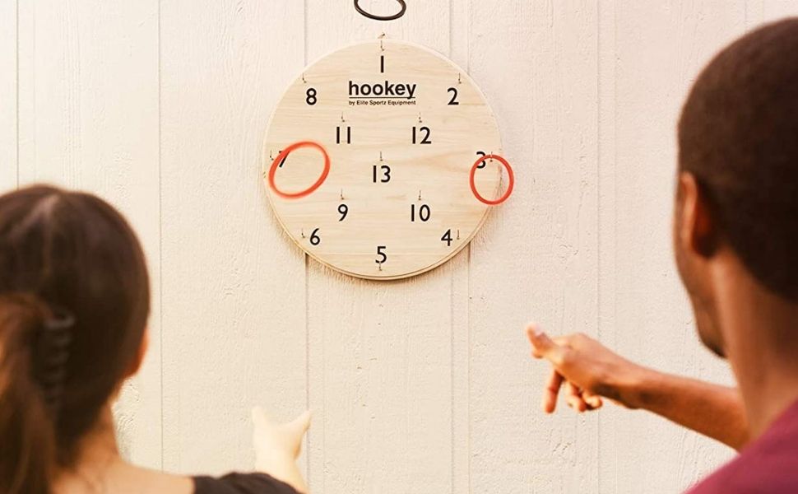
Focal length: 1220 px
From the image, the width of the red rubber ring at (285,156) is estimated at 0.07 m.
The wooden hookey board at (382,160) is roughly 0.35 m across.
